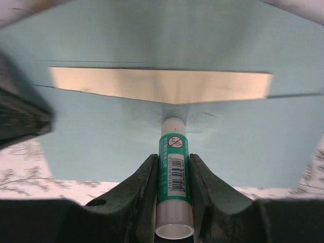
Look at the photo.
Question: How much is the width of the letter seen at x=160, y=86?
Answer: roughly 0.9 in

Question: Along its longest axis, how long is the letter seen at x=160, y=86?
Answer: roughly 5.6 in

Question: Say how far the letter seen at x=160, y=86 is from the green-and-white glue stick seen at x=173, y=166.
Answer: roughly 2.1 in

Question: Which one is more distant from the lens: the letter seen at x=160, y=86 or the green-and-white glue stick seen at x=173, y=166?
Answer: the letter

